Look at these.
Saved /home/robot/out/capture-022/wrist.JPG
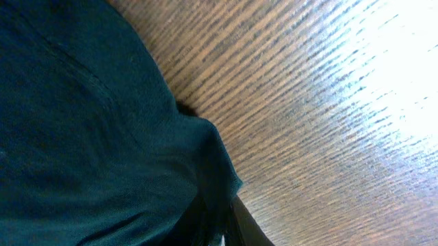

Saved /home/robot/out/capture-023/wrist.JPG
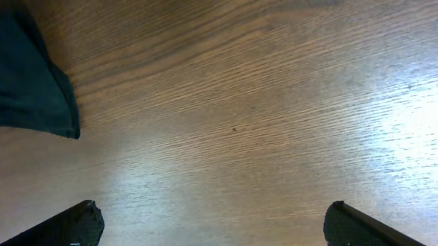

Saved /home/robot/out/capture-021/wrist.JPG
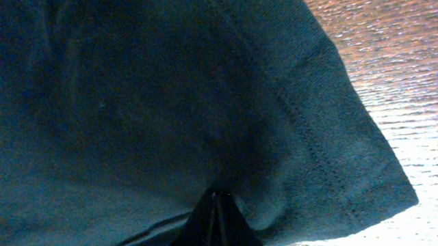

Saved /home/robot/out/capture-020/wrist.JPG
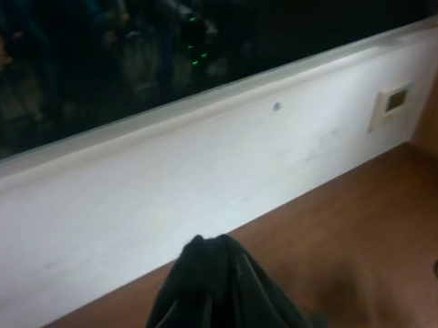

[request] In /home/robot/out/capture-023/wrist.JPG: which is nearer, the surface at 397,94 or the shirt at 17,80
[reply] The surface at 397,94, by the look of it.
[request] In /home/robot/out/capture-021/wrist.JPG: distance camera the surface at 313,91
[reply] It's 75 millimetres away.
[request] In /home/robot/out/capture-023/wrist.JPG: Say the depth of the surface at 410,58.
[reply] That's 164 millimetres.
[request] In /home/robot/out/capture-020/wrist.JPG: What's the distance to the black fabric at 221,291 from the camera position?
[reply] Maybe 70 millimetres.
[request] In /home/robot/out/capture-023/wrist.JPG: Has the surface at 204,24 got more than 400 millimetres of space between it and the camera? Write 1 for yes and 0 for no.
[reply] 0
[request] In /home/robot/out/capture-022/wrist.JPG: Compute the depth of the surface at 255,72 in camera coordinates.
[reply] 67 millimetres, roughly.
